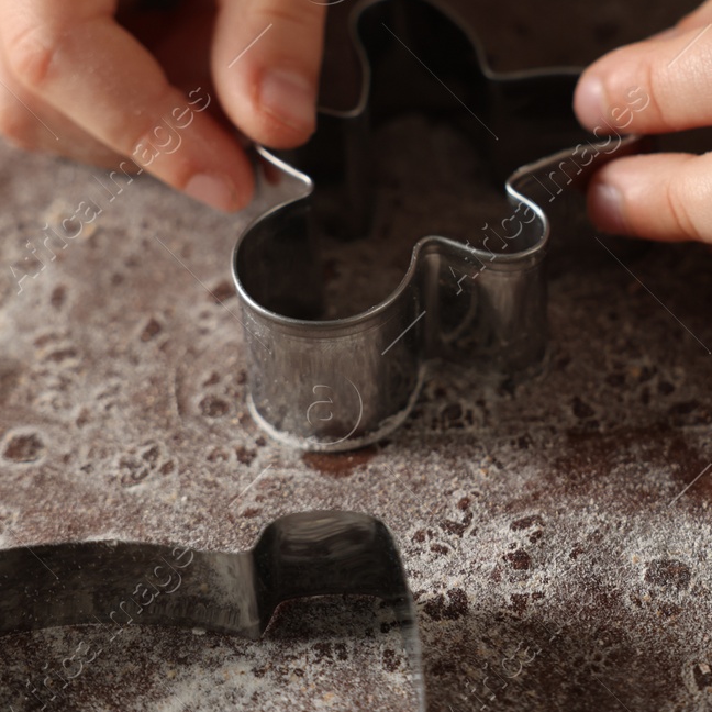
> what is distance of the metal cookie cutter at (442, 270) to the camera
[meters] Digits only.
0.221
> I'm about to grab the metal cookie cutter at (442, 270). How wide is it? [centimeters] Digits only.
5.3
